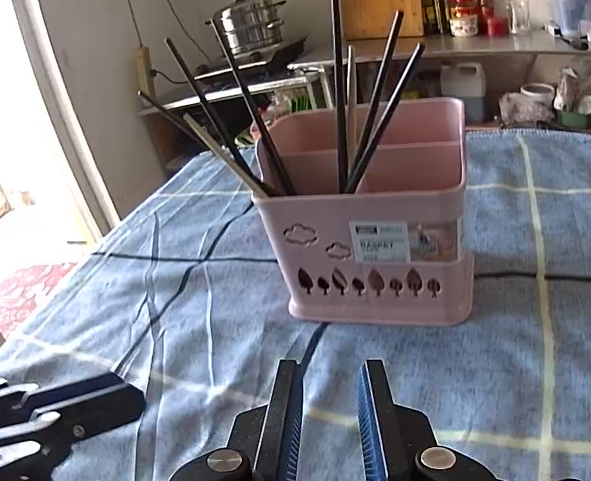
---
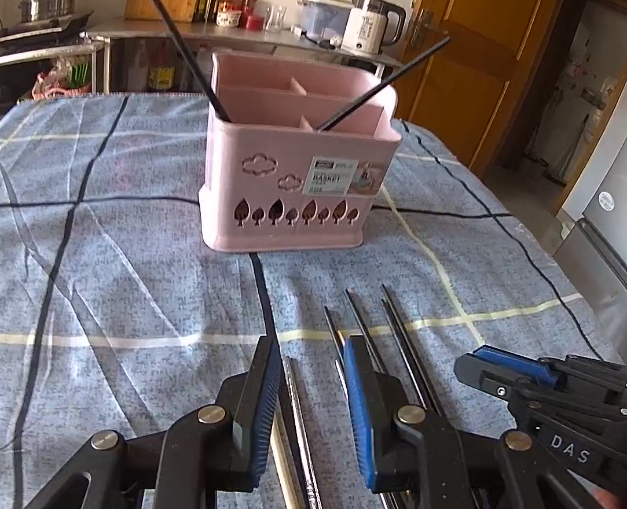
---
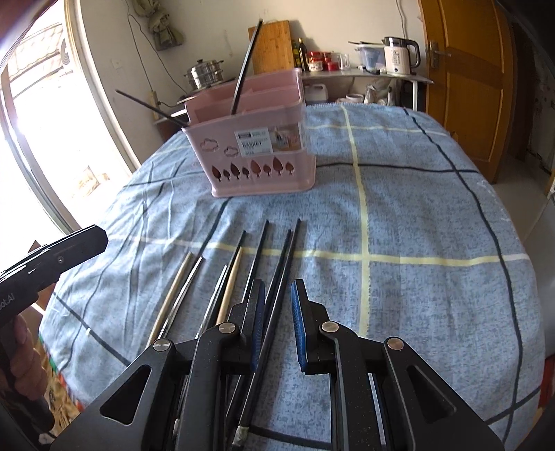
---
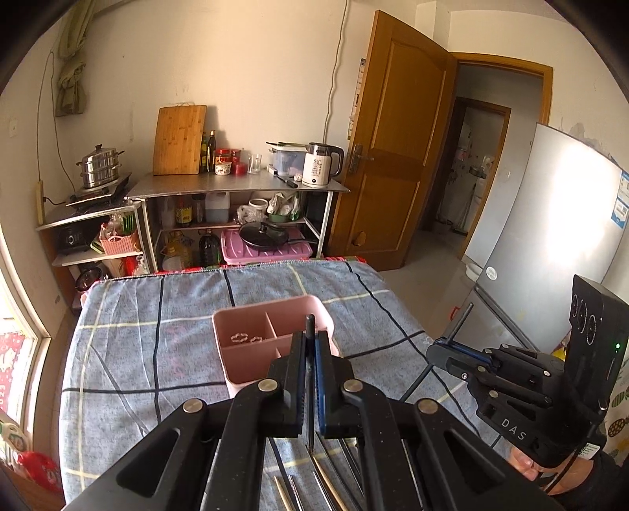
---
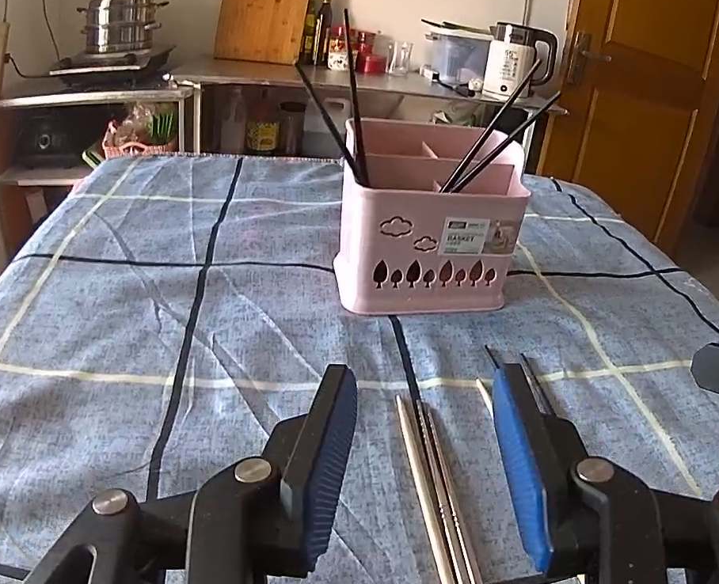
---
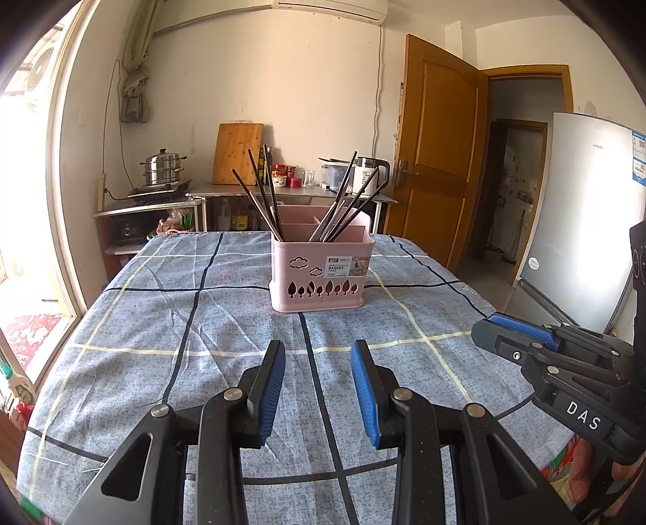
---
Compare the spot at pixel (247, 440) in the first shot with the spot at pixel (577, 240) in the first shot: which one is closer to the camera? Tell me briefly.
The spot at pixel (247, 440) in the first shot.

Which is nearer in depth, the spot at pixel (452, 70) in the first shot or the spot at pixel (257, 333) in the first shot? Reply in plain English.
Should be the spot at pixel (257, 333) in the first shot.

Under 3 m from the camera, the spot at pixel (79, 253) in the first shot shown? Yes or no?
Yes

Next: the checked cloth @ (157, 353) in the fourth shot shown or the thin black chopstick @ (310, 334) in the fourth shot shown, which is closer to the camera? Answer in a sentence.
It looks like the thin black chopstick is nearer.

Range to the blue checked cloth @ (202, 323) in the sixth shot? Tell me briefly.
Looks like 0.316 m.

